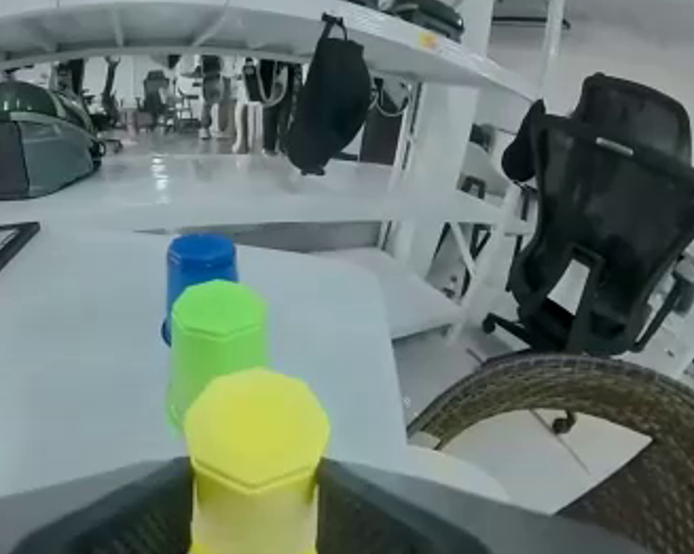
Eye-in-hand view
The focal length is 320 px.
Pixel (159, 265) to pixel (335, 263), how far, in cm? Digits only. 20.3
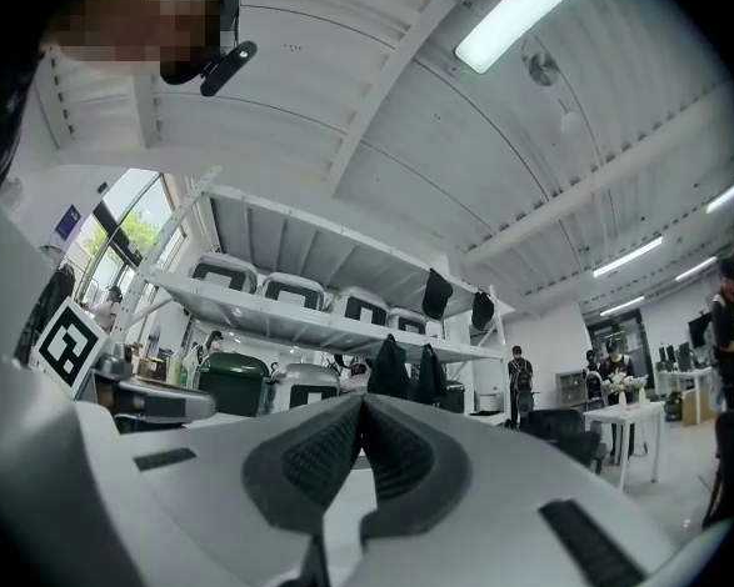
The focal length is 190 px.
Pixel (331, 311) to pixel (420, 407), how far, in cm? Digits only. 82.8
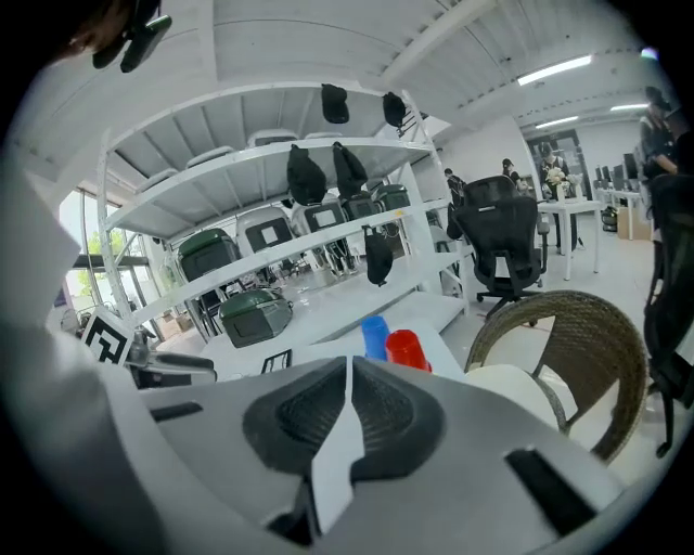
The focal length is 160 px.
Pixel (415, 362) to pixel (308, 327), how far, in cm? Digits only. 61.2
